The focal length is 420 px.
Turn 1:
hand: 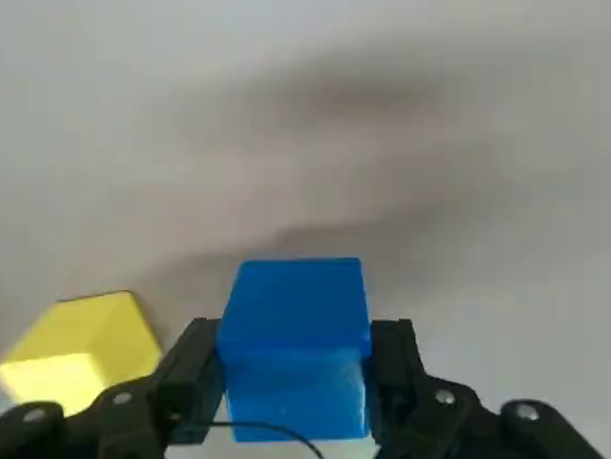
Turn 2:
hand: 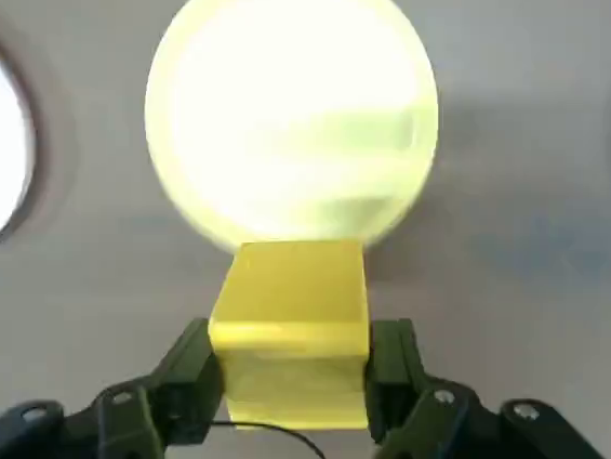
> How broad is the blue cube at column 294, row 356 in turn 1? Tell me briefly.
About 4 cm, judging by the image.
